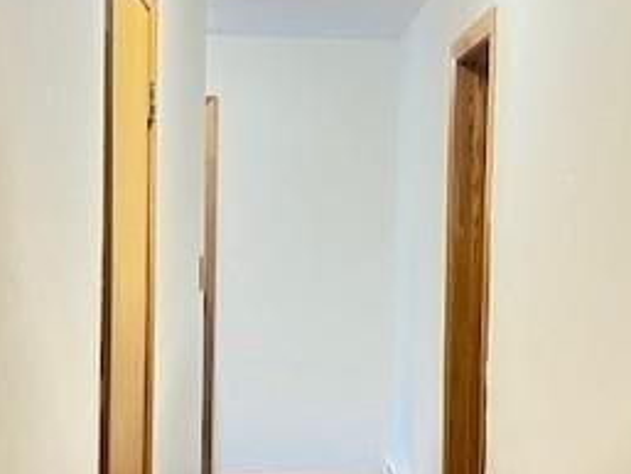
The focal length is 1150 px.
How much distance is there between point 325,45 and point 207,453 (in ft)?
7.14

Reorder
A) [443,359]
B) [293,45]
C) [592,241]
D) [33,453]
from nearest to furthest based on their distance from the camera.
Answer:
[33,453], [592,241], [443,359], [293,45]

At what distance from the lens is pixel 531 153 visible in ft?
8.50

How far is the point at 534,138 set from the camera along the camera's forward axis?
256 centimetres

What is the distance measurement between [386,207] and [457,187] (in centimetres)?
213

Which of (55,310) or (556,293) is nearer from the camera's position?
(55,310)

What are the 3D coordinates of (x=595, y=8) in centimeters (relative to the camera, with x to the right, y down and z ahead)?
(49, -40, 204)

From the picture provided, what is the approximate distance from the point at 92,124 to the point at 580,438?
1.06m

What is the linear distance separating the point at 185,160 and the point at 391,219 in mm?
2331

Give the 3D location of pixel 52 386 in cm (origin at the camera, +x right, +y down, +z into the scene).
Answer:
(-41, 23, 179)

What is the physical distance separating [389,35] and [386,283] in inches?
49.7

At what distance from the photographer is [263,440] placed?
19.7 ft

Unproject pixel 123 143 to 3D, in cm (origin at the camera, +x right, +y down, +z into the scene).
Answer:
(-41, -20, 251)

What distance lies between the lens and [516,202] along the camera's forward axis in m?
2.76

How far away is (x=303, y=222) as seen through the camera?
5936 millimetres

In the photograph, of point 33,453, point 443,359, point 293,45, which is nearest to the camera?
point 33,453

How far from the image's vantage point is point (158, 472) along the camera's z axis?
320 centimetres

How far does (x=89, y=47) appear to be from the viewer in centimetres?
208

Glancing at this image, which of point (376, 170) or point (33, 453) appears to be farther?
point (376, 170)

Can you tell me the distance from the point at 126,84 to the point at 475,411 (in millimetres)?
1919

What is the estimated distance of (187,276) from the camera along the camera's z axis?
397 cm

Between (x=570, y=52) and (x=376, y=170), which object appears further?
(x=376, y=170)

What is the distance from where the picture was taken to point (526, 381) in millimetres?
2594
